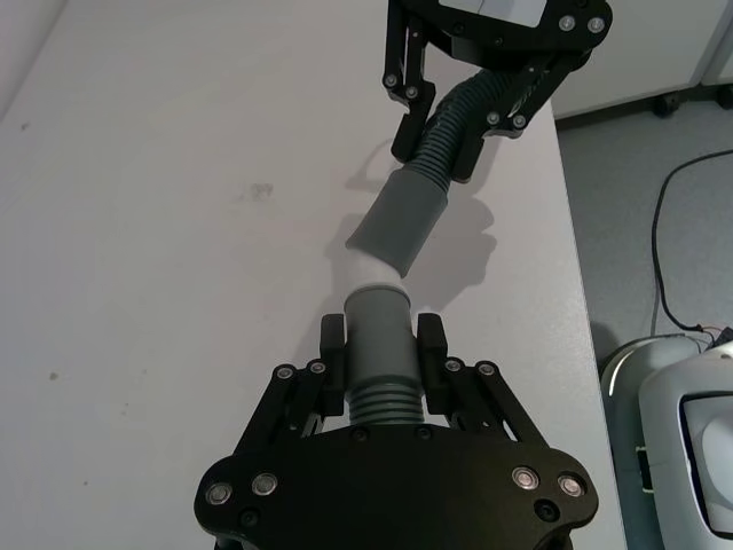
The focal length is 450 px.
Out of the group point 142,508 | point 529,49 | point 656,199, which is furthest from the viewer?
point 656,199

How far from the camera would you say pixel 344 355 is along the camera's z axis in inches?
6.26

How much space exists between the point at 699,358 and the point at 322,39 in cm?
63.9

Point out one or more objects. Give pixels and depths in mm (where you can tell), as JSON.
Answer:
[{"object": "white machine", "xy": [687, 423], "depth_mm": 567}, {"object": "cable", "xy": [654, 240]}]

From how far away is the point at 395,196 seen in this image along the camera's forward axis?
178mm

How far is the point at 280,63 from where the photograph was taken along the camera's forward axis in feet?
1.132

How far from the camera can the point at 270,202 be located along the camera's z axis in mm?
292

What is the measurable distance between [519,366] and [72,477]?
9.66 inches

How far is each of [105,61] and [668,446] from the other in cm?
78.3

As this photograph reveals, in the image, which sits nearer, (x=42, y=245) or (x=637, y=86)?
(x=42, y=245)

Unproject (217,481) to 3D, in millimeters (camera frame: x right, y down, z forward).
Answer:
(-35, 48, 105)

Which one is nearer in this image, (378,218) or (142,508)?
(378,218)

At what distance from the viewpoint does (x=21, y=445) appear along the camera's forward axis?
25.6 cm

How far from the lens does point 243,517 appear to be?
99 millimetres

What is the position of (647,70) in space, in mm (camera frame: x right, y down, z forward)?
(668, -489, 1056)

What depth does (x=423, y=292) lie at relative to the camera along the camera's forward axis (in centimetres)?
24.4

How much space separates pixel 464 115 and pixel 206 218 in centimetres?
19.0

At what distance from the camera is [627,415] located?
2.331ft
